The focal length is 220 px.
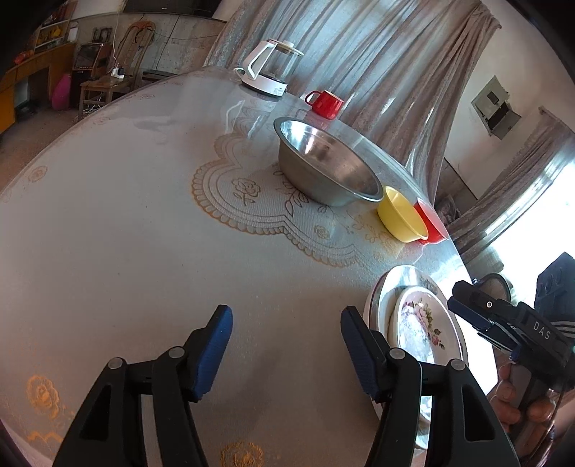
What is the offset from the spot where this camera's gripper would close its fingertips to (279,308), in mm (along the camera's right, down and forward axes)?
(-5, 9, 34)

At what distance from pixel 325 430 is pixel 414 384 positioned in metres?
0.11

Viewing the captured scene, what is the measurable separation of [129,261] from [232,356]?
9.5 cm

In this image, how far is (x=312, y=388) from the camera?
0.14 metres

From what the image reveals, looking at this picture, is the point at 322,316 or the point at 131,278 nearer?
the point at 131,278

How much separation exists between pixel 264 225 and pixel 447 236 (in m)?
0.41

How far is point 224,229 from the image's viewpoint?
182 millimetres

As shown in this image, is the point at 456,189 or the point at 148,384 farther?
the point at 456,189

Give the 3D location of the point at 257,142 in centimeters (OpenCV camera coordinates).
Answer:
(-4.2, -16.4, 30.5)

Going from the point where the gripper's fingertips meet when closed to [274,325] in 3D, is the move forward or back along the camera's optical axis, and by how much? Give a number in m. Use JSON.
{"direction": "forward", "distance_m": 0.024}

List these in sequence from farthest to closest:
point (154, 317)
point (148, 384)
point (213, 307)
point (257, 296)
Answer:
point (257, 296)
point (213, 307)
point (154, 317)
point (148, 384)

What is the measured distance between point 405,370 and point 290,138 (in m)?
0.29

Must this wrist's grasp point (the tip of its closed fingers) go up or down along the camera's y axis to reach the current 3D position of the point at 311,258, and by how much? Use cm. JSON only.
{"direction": "up", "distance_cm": 2.7}

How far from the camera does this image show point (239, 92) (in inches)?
17.22

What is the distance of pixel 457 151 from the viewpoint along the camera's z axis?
1809mm

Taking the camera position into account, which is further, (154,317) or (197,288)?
(197,288)

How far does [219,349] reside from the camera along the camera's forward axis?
0.09m

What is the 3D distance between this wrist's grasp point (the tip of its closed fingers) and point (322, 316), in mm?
62

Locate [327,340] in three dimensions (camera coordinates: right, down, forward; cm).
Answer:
(3.4, 7.3, 16.7)

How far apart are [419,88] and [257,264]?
6.684 feet

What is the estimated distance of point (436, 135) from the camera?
146.6 centimetres

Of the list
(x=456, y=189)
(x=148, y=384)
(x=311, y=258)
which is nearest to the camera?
(x=148, y=384)

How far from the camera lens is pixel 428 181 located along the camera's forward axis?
1.78 metres

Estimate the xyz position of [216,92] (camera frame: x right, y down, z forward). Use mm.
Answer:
(-153, -348, 376)

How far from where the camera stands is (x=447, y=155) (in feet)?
6.17

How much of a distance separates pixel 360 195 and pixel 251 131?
0.687 feet

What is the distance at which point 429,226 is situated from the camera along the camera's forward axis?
1.200 feet
